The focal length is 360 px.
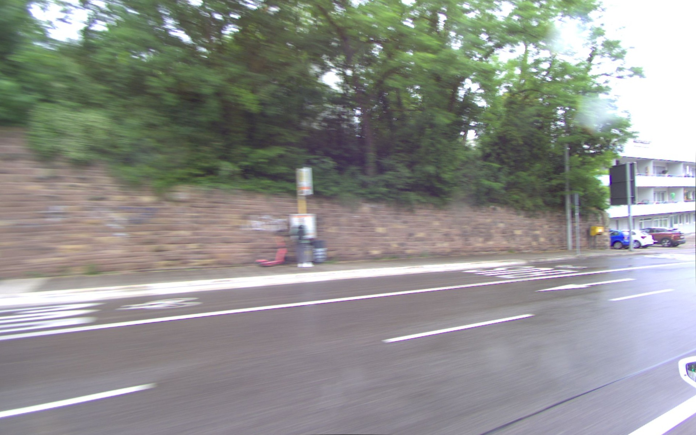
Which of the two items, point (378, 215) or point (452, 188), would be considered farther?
point (452, 188)

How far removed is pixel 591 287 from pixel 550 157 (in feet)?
52.9

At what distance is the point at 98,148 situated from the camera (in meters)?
10.6

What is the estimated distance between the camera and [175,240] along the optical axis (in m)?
11.4

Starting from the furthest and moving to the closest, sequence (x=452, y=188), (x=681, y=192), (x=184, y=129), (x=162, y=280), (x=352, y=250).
(x=681, y=192)
(x=452, y=188)
(x=352, y=250)
(x=184, y=129)
(x=162, y=280)

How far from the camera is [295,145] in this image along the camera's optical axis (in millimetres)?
15647

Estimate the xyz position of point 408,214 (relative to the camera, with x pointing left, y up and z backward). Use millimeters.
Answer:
(-2632, 243, -16284)

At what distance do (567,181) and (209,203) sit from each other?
20.5 metres

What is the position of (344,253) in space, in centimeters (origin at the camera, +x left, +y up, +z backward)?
(23, -131, -1449)

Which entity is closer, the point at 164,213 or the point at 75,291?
the point at 75,291

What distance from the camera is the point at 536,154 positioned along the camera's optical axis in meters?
19.3

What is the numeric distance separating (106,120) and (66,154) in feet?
4.84

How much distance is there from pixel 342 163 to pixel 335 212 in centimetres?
443

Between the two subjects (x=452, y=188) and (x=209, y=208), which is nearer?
(x=209, y=208)

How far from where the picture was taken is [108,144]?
1057 centimetres

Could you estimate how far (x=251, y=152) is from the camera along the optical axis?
13.2 meters

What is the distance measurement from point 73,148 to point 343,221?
8.98 metres

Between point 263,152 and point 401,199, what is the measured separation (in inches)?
259

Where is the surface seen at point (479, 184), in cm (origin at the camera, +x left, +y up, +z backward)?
(-734, 194, -2030)

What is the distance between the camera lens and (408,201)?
16.1 m

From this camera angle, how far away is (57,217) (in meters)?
9.95

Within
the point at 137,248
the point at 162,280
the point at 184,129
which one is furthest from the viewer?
the point at 184,129

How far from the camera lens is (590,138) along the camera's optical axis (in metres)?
21.8
